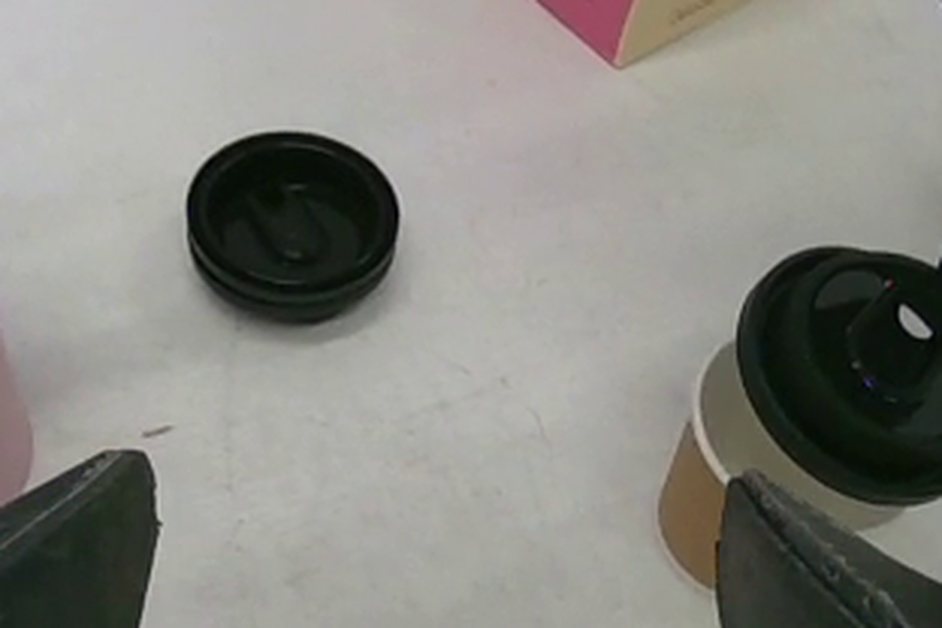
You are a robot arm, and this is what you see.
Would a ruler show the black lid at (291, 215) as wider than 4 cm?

yes

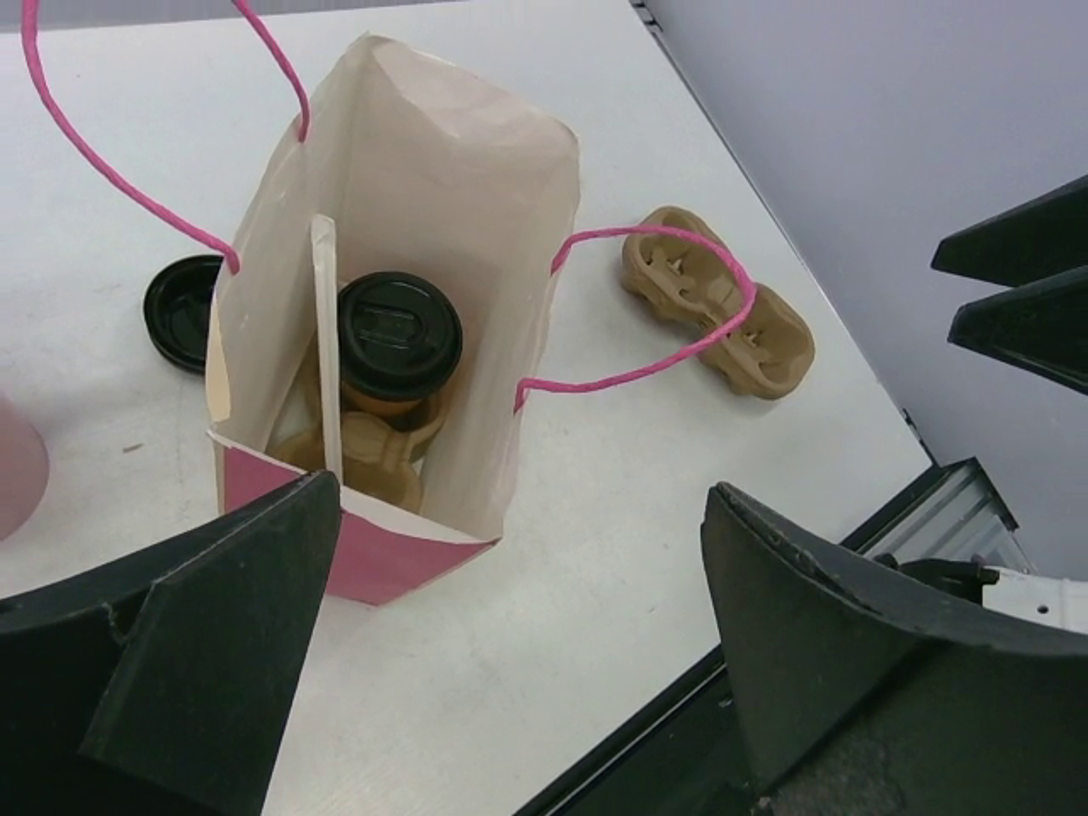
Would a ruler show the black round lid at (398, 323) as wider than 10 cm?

no

